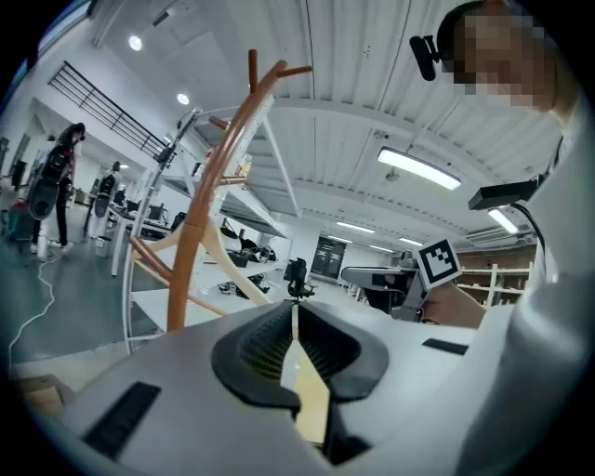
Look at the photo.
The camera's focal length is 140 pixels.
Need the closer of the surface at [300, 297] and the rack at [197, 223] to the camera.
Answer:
The rack at [197, 223] is closer to the camera.
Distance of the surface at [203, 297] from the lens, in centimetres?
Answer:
Roughly 99.7 cm.
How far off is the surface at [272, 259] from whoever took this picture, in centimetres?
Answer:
204.9 cm.
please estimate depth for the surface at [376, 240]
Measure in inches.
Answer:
It's about 174.6 in away.
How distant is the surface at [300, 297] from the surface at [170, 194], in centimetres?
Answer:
Around 532.3 cm, point to point.
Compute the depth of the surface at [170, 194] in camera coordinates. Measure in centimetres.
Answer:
It's about 376.1 cm away.
